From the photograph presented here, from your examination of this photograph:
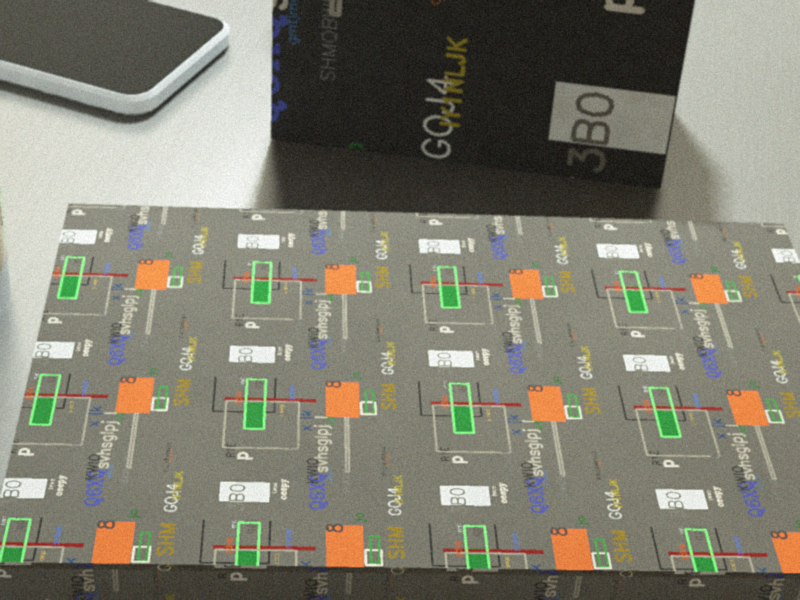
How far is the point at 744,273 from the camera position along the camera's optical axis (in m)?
0.49

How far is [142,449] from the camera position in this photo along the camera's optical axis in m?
0.41

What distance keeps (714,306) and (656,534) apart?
3.95 inches

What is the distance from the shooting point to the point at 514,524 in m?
0.40

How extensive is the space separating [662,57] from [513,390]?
15.1 centimetres

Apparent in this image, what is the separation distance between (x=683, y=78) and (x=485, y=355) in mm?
223

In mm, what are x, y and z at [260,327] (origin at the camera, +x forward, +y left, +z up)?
(454, 39, -8)

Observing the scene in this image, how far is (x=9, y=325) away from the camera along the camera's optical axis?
0.48 metres

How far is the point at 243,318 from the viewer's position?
0.46m

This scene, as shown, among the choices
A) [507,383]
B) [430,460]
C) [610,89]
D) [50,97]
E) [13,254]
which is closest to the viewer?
[430,460]

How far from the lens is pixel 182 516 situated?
1.287ft

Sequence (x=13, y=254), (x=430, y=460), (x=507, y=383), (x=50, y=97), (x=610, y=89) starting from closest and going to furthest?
(x=430, y=460) < (x=507, y=383) < (x=13, y=254) < (x=610, y=89) < (x=50, y=97)

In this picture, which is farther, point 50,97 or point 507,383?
point 50,97

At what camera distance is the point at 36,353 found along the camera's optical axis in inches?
17.29

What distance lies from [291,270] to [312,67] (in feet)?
0.34

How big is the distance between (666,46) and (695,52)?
0.12 metres

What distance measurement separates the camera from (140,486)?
1.311 ft

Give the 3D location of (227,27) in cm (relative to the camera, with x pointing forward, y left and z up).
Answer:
(62.6, 6.7, 10.5)

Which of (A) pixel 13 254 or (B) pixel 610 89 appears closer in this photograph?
(A) pixel 13 254

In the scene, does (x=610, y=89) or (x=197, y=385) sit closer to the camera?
(x=197, y=385)

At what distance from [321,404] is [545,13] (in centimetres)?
17.2

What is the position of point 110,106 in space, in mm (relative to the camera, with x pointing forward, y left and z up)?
(580, 104, 69)

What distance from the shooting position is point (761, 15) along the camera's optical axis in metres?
0.68
